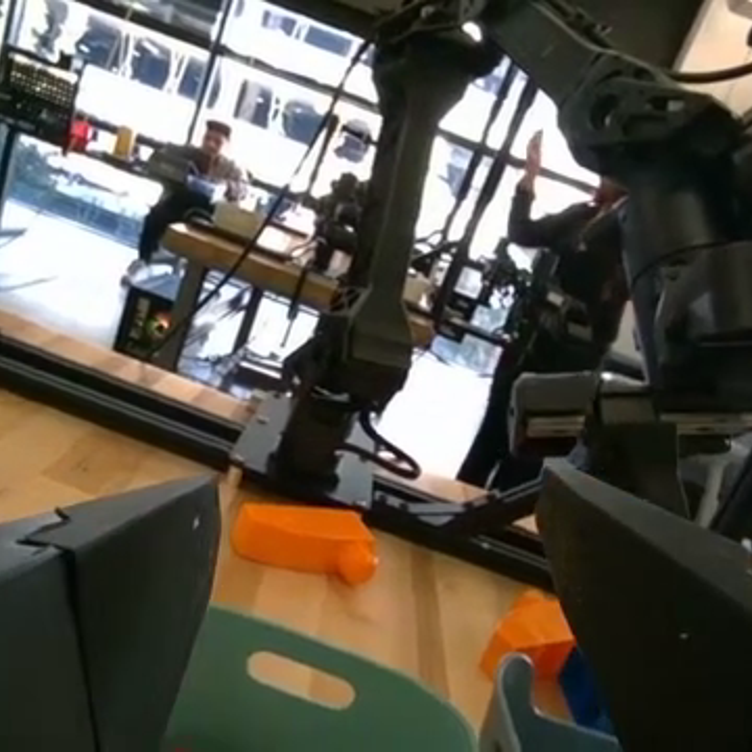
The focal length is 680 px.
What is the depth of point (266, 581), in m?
0.461
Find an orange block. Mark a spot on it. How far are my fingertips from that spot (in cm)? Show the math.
Where the fingertips would meet: at (378, 500), depth ≈ 11.0 cm
Orange block: at (301, 539), depth ≈ 48.5 cm
Forward = object depth - fingertip depth = 48.5 - 11.0 = 37.5 cm
Right of the fingertips ≈ -2.0 cm
Down from the fingertips ≈ 9.4 cm
Distance = √(forward² + right² + down²) = √(37.5² + (-2.0)² + 9.4²) = 38.7 cm
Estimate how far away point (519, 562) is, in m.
0.590
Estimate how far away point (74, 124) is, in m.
3.745
